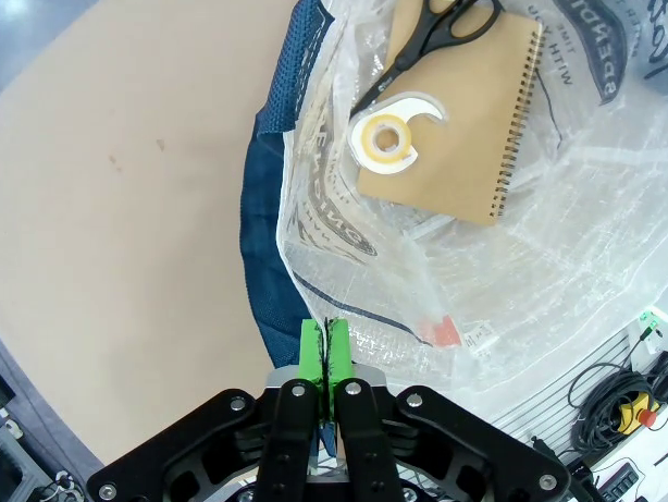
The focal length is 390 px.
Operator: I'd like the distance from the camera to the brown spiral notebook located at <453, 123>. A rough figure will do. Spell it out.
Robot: three hundred forty-six millimetres
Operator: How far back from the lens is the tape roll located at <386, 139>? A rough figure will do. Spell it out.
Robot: three hundred sixty-three millimetres
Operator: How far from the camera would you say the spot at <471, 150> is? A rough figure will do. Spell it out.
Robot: three hundred fifty millimetres
